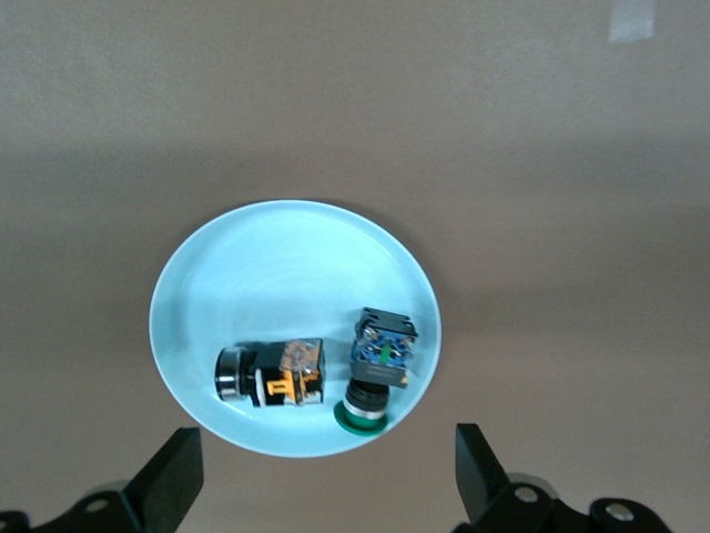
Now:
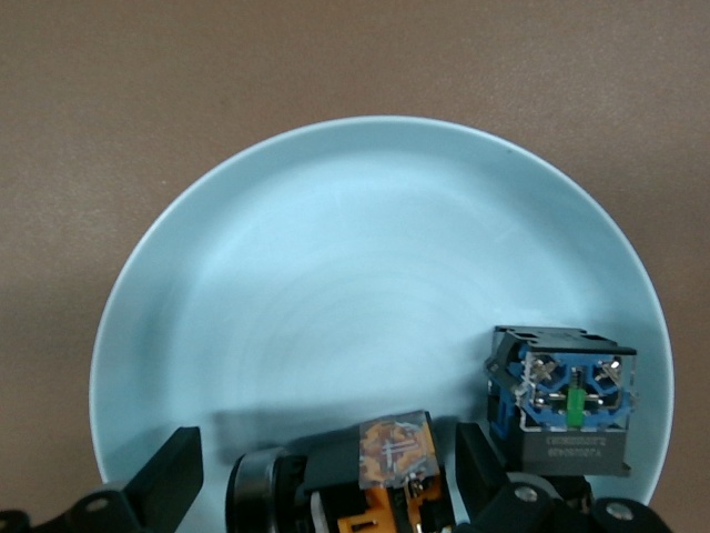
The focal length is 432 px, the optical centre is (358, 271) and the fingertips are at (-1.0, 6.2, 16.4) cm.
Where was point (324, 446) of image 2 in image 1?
[266, 349]
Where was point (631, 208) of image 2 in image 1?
[441, 260]
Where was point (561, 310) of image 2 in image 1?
[400, 305]
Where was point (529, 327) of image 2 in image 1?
[381, 311]
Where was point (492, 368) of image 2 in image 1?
[356, 328]
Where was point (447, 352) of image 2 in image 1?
[337, 315]
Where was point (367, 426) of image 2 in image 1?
[290, 342]
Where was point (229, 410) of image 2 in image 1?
[218, 326]
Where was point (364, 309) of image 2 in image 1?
[297, 286]
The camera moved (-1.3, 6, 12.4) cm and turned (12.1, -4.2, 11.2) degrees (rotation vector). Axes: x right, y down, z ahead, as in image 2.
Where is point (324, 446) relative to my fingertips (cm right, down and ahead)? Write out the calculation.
In image 1: (266, 349)
Lens distortion: small
With the camera's turn undone = (266, 349) rotated by (-12.1, 4.2, -11.2) degrees = (320, 461)
Shift in y = 461 - 446 = 15 px
Pixels from centre = 461 - 271 = 190 px
Depth = (focal length * move down - pixels from centre * move ahead) / shift = (432 * 6 - 190 * 12.4) / 15 = (2592 - 2356) / 15 = 236 / 15 = 15.7 cm
Right of the camera = (x - centre x) * depth / focal length = (324 - 358) * 15.7 / 432 = -1.2 cm
Down from the camera = (y - centre y) * depth / focal length = (446 - 271) * 15.7 / 432 = 6.4 cm
Offset = (right, down, depth) - fingertips = (-1.2, 6.4, 15.7) - (-1.0, 6.2, 16.4) = (-0.2, 0.2, -0.7) cm
If I closed now, would that point be between the fingertips? yes
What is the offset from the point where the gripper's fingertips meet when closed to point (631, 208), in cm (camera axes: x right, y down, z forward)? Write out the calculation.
In image 1: (441, 260)
Lens distortion: small
With the camera's turn undone = (441, 260) rotated by (-12.1, 4.2, -11.2) degrees = (481, 332)
Shift in x = 481 - 631 = -150 px
Pixels from centre = 481 - 358 = 123 px
Depth = (focal length * move right - pixels from centre * move ahead) / shift = (432 * (-1.3) - 123 * 12.4) / (-150) = (-561.6 - 1525.2) / (-150) = -2086.8 / (-150) = 13.9 cm
Right of the camera = (x - centre x) * depth / focal length = (631 - 358) * 13.9 / 432 = 8.8 cm
Down from the camera = (y - centre y) * depth / focal length = (208 - 271) * 13.9 / 432 = -2.0 cm
Offset = (right, down, depth) - fingertips = (8.8, -2.0, 13.9) - (-1.0, 6.2, 16.4) = (9.8, -8.2, -2.5) cm
If I closed now, would that point be between the fingertips? no
